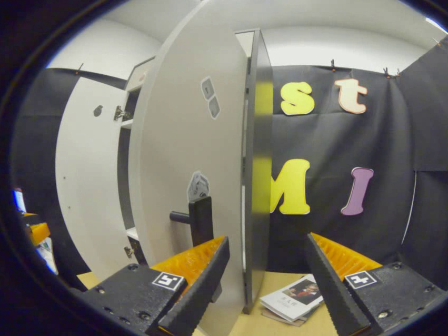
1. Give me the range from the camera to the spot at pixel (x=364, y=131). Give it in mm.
594
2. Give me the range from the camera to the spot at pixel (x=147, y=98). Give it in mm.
112
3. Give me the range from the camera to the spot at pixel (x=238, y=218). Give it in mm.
319
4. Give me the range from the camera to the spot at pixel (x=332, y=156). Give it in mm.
683
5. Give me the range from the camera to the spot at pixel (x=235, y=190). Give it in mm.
305
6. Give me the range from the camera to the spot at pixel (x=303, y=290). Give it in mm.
422
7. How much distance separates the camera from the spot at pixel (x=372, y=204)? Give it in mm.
577
